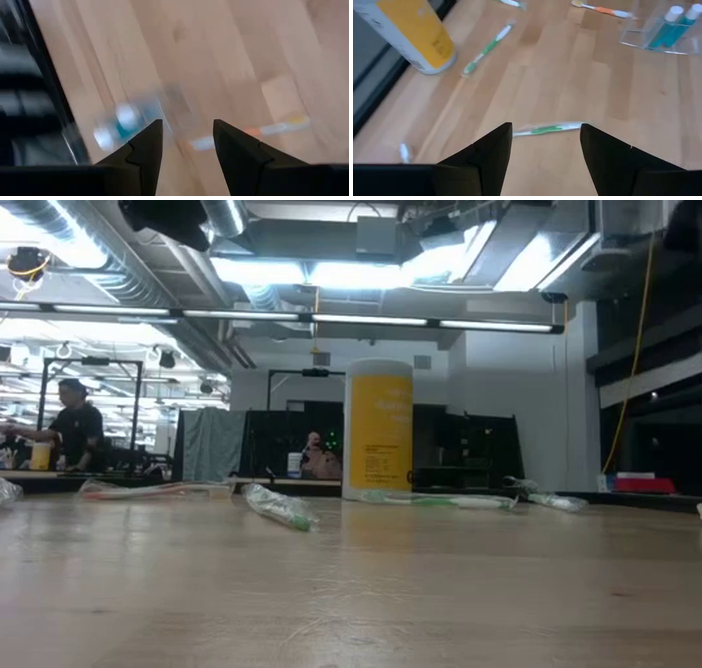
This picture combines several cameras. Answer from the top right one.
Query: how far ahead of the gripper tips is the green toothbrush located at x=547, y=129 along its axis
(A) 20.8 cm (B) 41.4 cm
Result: (A)
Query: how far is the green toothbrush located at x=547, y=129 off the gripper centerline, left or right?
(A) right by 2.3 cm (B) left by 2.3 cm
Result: (A)
